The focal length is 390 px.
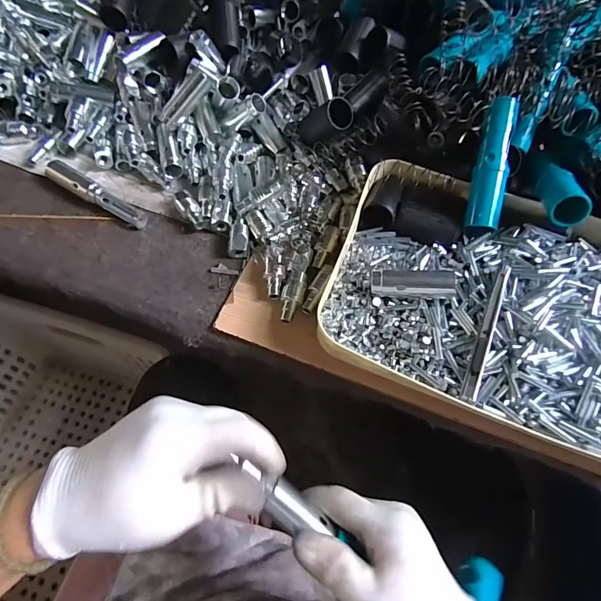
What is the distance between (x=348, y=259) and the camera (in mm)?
371

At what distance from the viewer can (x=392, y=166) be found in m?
0.394

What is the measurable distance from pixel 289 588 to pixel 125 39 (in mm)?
653

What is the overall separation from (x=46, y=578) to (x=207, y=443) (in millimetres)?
360

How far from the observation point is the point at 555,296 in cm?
32.2

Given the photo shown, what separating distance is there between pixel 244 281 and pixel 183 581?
301 mm

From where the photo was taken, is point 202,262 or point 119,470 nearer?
point 119,470

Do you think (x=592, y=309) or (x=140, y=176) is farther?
(x=140, y=176)

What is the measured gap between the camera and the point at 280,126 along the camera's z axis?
475 mm

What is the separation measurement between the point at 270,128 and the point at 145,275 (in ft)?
0.757

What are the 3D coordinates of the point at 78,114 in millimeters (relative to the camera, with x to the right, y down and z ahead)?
(-256, -214, 455)

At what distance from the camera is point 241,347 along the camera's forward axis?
36.6 cm

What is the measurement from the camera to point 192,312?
1.238 ft

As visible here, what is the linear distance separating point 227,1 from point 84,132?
0.777ft

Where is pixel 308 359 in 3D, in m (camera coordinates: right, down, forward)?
(0.008, 0.054, 0.355)

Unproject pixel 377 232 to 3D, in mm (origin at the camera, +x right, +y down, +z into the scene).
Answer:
(77, -68, 393)

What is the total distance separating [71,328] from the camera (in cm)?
85.9

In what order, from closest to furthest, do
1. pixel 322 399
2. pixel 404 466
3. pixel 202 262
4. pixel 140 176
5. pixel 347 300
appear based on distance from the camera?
1. pixel 347 300
2. pixel 202 262
3. pixel 140 176
4. pixel 404 466
5. pixel 322 399

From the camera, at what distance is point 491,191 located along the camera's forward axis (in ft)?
1.185

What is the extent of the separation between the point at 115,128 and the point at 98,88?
0.204ft

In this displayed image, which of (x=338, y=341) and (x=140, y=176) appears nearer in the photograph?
(x=338, y=341)

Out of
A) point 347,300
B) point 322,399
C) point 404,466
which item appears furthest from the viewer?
point 322,399

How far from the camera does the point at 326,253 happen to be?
0.396 metres
